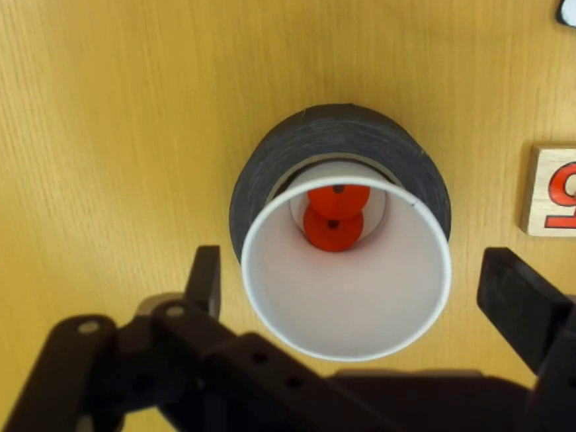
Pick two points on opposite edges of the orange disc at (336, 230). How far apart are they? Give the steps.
Actual size ≈ 3.7 cm
Opposite edges: (303, 226), (361, 233)
Size in pixels = √((361 − 303)² + (233 − 226)²) = 58 px
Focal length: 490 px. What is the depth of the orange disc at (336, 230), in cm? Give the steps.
Distance from the camera = focal length × actual size / size in pixels = 490 × 3.7 / 58 = 31.3 cm
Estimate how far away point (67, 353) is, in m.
0.098
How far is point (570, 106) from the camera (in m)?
0.279
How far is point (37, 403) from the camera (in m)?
0.085
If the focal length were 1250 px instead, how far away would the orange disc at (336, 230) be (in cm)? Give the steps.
Distance from the camera = focal length × actual size / size in pixels = 1250 × 3.7 / 58 = 79.7 cm
